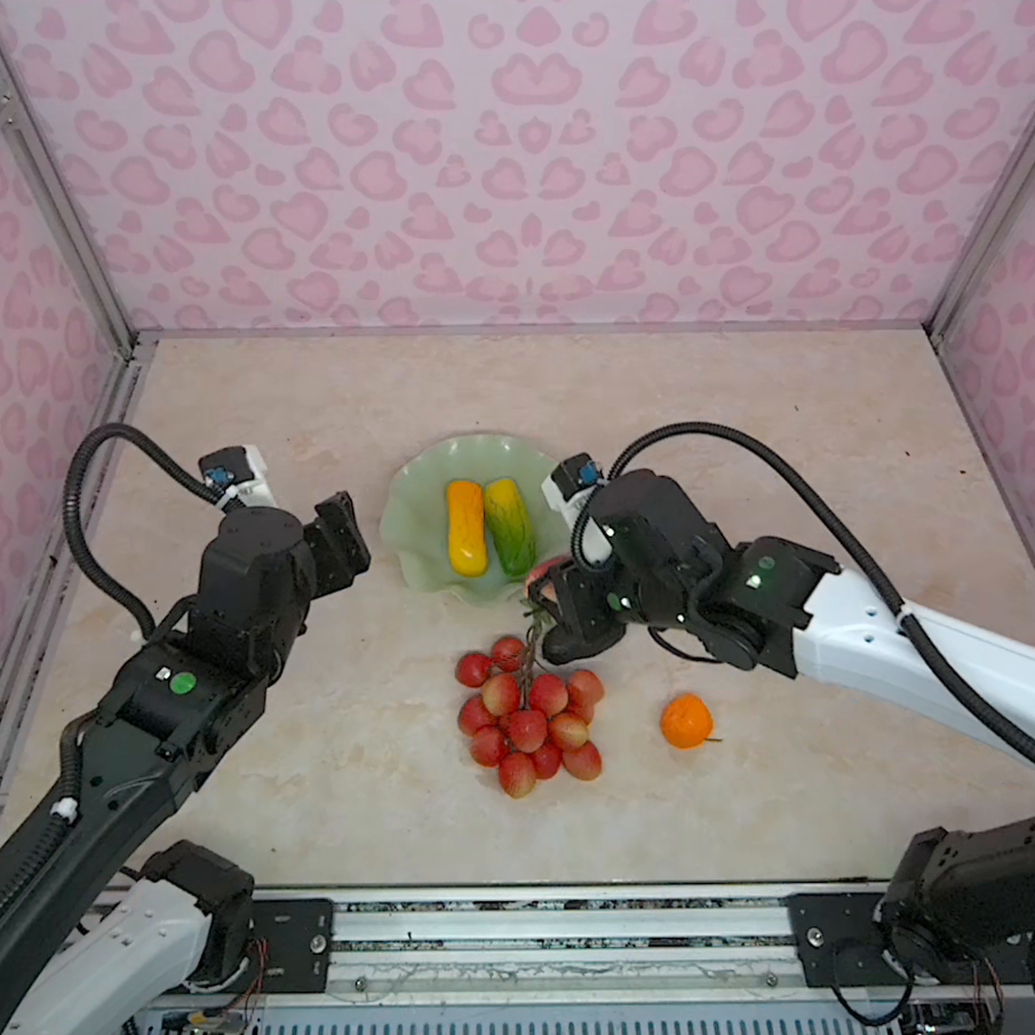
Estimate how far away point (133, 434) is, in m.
0.590
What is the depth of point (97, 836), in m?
0.474
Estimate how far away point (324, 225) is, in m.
1.133
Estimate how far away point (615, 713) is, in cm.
88.7
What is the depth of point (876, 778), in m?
0.848
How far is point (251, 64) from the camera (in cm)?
96.9
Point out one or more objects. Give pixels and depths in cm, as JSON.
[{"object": "orange fake tangerine", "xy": [686, 722], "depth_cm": 83.8}, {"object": "aluminium base rail", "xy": [501, 965], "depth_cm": 73.9}]
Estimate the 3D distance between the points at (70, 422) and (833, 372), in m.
1.046
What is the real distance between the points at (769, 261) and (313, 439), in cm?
66.9
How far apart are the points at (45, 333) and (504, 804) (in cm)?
79.5
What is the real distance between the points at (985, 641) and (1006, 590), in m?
0.581
